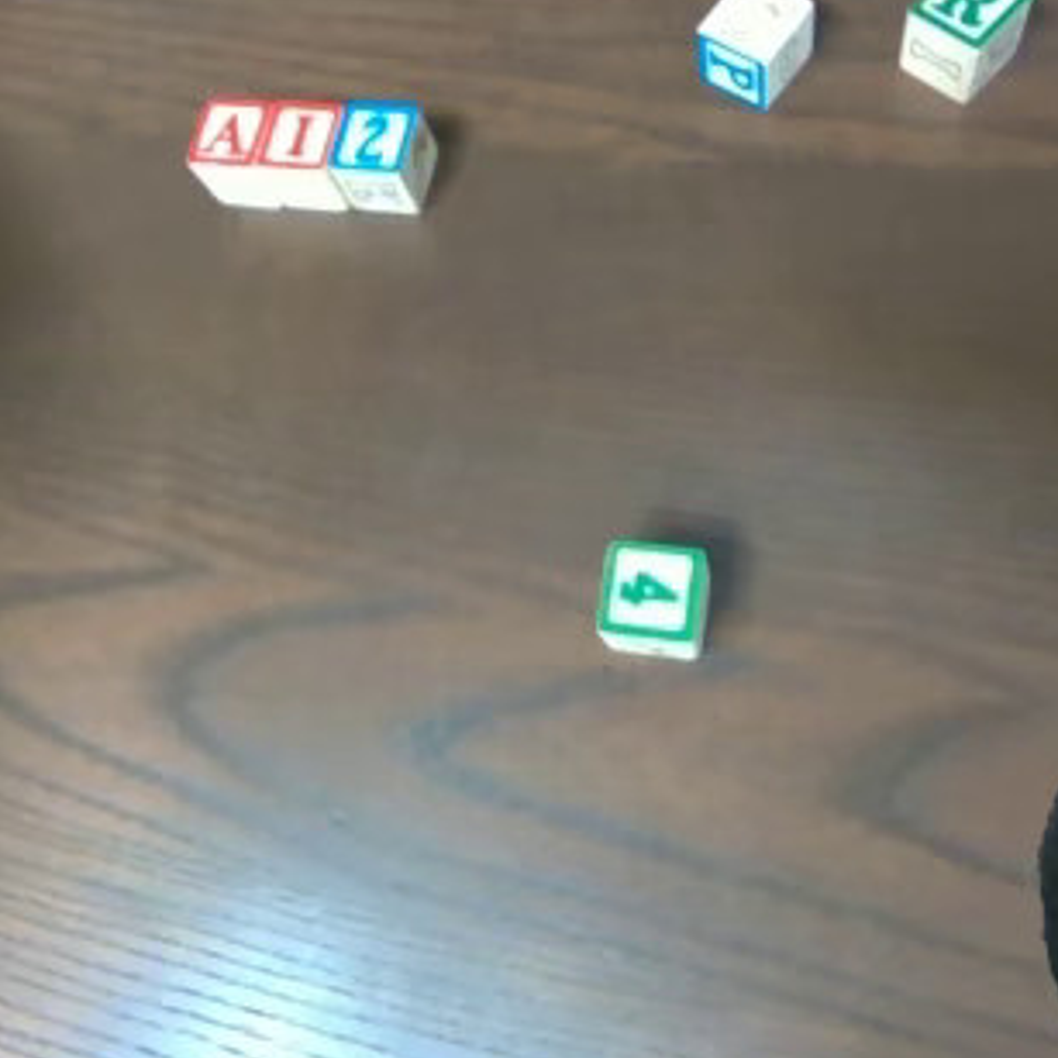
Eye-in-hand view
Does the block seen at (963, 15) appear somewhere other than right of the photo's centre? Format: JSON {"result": "no"}
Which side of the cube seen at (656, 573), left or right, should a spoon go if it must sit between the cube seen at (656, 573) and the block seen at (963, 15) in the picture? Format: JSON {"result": "right"}
